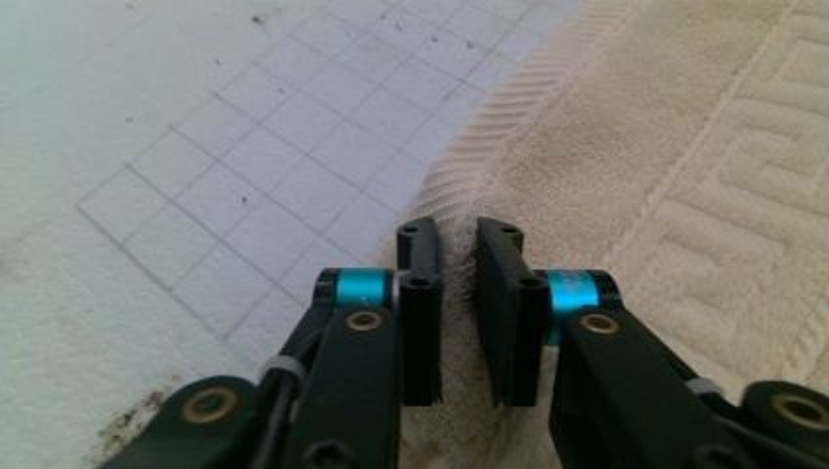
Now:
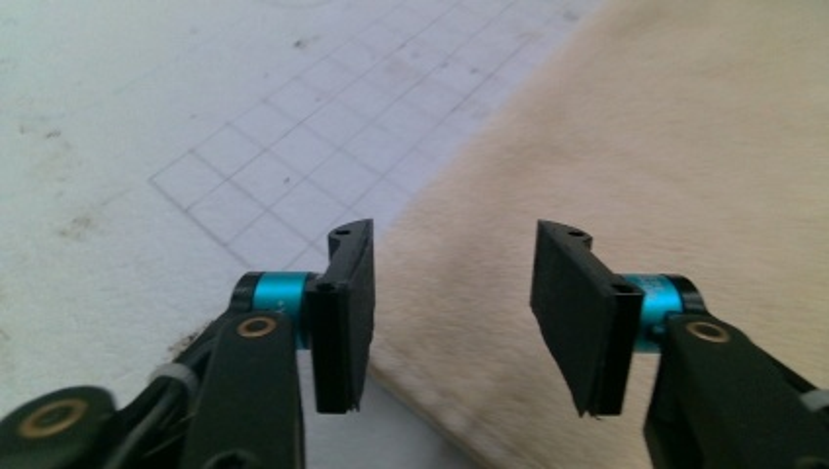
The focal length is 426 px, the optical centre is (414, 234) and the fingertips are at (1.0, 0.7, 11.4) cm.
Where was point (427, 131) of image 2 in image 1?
[414, 127]
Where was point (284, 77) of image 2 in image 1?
[240, 63]
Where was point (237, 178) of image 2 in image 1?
[184, 200]
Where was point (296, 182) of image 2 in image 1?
[255, 202]
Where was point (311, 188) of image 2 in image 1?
[274, 209]
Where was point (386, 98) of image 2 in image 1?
[363, 86]
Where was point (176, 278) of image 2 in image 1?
[110, 336]
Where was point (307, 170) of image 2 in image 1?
[269, 186]
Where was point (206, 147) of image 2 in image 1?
[145, 159]
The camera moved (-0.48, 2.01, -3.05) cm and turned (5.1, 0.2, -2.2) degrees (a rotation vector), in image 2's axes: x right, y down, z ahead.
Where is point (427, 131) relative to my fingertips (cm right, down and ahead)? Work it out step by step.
Same point in image 1: (414, 127)
Lens distortion: small
Without the rotation = (414, 127) rotated by (-5.1, -0.2, 2.2) degrees = (416, 167)
Shift in y = 167 - 131 = 36 px
Pixels from centre = 167 - 234 = -67 px
Depth = (focal length * move down - pixels from centre * move ahead) / shift = (426 * 2.01 - (-67) * (-3.05)) / 36 = (856.26 - 204.35) / 36 = 651.91 / 36 = 18.1 cm
Right of the camera = (x - centre x) * depth / focal length = (427 - 414) * 18.1 / 426 = 0.6 cm
Down from the camera = (y - centre y) * depth / focal length = (131 - 234) * 18.1 / 426 = -4.4 cm
Offset = (right, down, depth) - fingertips = (0.6, -4.4, 18.1) - (1.0, 0.7, 11.4) = (-0.4, -5.1, 6.7) cm
Would closing now pinch that exact spot? no
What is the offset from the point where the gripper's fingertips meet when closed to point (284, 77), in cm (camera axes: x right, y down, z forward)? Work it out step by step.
Same point in image 1: (240, 63)
Lens distortion: small
Without the rotation = (240, 63) rotated by (-5.1, -0.2, 2.2) degrees = (250, 99)
Shift in x = 250 - 284 = -34 px
Pixels from centre = 250 - 414 = -164 px
Depth = (focal length * move right - pixels from centre * move ahead) / shift = (426 * (-0.48) - (-164) * (-3.05)) / (-34) = (-204.48 - 500.2) / (-34) = -704.68 / (-34) = 20.7 cm
Right of the camera = (x - centre x) * depth / focal length = (284 - 414) * 20.7 / 426 = -6.3 cm
Down from the camera = (y - centre y) * depth / focal length = (77 - 234) * 20.7 / 426 = -7.6 cm
Offset = (right, down, depth) - fingertips = (-6.3, -7.6, 20.7) - (1.0, 0.7, 11.4) = (-7.3, -8.3, 9.3) cm
Would closing now pinch that exact spot? no
